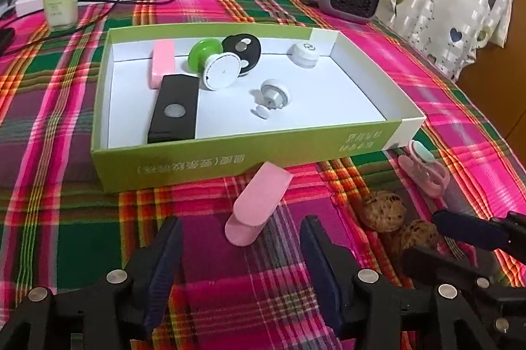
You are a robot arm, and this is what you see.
[request] If the green-and-white knob shifted slightly left in the frame, would the horizontal distance between the green-and-white knob and the small white cap at (x=305, y=53) shrink?
[reply] no
[request] Would 'it's to the left of the green-and-white knob' be a correct hint for locating the small white cap at (x=305, y=53) in this photo?
[reply] no
[request] Compared with the left side of the image, does the right side show less or more of the black remote?
[reply] less
[request] If the image is turned a quarter turn clockwise, does the pink clip end up lower or higher than the black remote?
[reply] lower
[request] Should the photographer's focus distance for the black remote be set farther or nearer compared with that for the small white cap at (x=305, y=53)?
[reply] nearer
